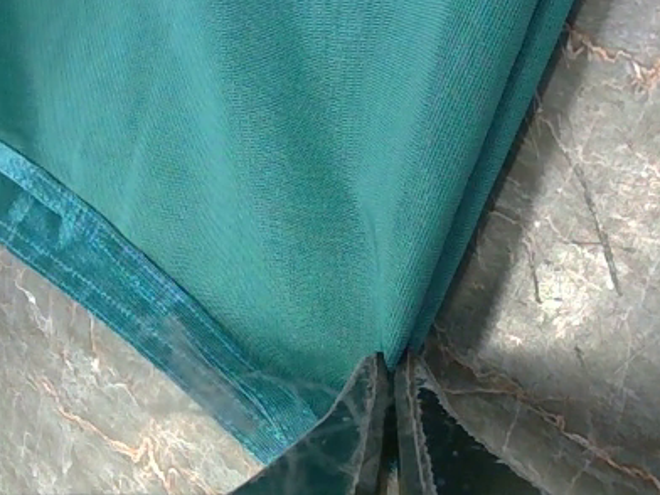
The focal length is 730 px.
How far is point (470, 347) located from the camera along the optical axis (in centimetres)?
14.6

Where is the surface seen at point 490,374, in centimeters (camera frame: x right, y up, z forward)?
(3.3, -2.6, 14.3)

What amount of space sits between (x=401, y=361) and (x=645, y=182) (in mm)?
56

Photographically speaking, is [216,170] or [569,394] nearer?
[569,394]

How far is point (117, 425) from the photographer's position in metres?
0.23

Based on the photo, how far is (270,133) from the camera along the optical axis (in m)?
0.18

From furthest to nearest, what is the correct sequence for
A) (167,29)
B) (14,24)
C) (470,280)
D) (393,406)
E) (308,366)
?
(14,24) > (167,29) > (308,366) > (470,280) > (393,406)

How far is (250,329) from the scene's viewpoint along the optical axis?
0.19 meters

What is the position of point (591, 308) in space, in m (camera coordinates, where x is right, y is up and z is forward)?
(0.048, -0.011, 0.129)

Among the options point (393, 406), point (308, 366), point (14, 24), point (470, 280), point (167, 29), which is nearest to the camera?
point (393, 406)

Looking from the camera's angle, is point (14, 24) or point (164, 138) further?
point (14, 24)

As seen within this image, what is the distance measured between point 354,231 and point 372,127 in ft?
0.08

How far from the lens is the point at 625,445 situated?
124 mm

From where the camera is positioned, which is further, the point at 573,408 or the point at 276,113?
the point at 276,113

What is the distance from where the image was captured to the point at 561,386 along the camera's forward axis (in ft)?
0.44

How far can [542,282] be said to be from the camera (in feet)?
0.45

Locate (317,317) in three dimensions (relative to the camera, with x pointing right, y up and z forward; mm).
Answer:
(-3, -17, 171)

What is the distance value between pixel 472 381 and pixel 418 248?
29 millimetres

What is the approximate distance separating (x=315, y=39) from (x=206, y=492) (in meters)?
0.12

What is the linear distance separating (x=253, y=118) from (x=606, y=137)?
0.283ft

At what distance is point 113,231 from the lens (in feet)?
0.74

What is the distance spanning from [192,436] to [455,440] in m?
0.12

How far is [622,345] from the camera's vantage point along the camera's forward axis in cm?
12.5
